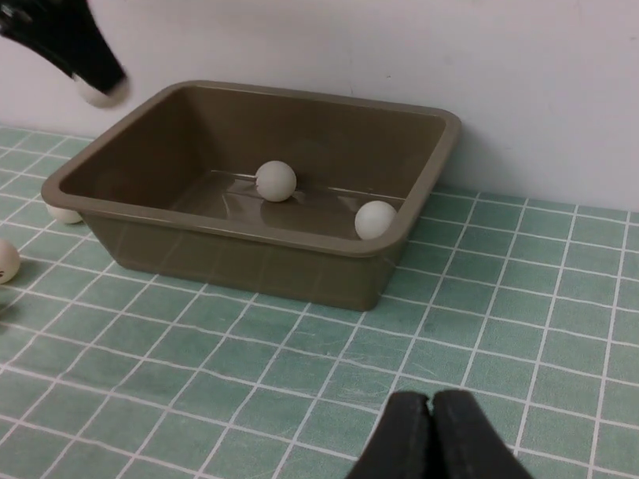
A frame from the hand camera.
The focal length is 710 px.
Q: What's the distance from my viewpoint to the spot at [560, 63]?
a. 612 mm b. 954 mm
A: a
Q: distance from camera to the spot at [31, 271]?
a. 680 mm b. 1290 mm
A: a
Q: What depth does the camera see the spot at [174, 37] at?
a. 376 mm b. 264 mm c. 763 mm d. 536 mm
A: c
Q: How far does the camera sit from the spot at [27, 85]?
a. 400 mm b. 596 mm c. 269 mm d. 887 mm
A: d
